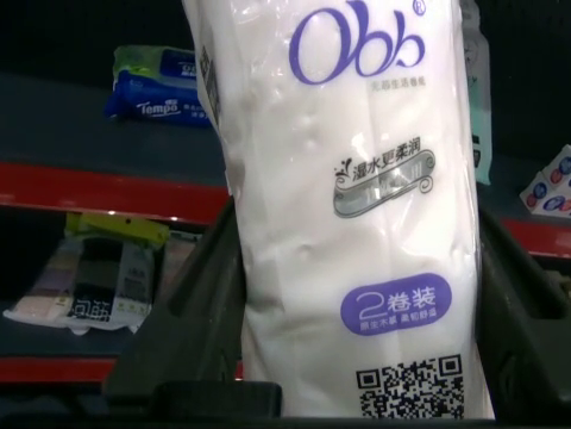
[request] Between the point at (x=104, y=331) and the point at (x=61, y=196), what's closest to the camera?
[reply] Weighing the point at (x=104, y=331) against the point at (x=61, y=196) for camera distance, the nearer is the point at (x=61, y=196).
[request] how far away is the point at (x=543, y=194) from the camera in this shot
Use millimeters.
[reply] Relative to the camera, the point at (x=543, y=194) sits at a depth of 455 mm.
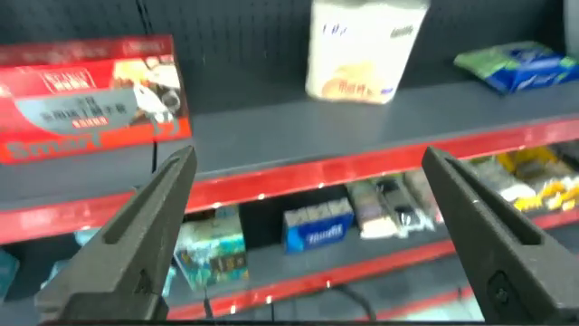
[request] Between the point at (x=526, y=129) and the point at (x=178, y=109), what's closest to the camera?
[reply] Weighing the point at (x=526, y=129) against the point at (x=178, y=109) for camera distance, the nearer is the point at (x=178, y=109).
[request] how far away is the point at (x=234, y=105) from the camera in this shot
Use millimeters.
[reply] Relative to the camera, the point at (x=234, y=105) sits at a depth of 493 mm.
